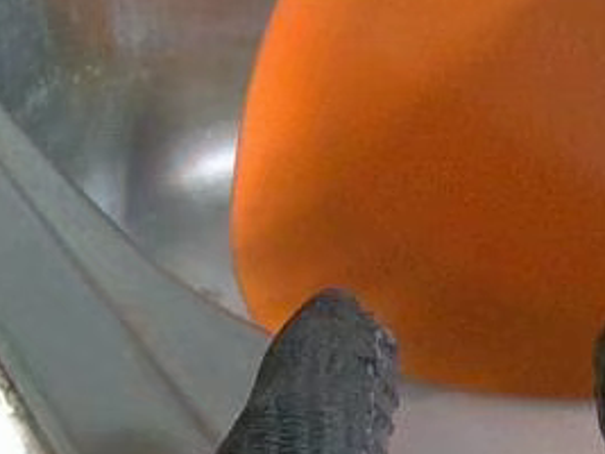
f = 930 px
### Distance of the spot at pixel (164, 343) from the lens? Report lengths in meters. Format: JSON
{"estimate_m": 0.166}

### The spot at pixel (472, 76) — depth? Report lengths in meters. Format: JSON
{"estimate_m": 0.317}

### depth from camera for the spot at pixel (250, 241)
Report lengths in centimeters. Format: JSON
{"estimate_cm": 37.5}

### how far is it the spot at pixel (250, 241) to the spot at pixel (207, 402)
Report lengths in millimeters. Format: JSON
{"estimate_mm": 222}

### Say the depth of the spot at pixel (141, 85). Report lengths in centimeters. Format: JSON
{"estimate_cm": 44.9}

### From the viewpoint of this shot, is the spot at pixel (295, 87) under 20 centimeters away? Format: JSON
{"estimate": false}

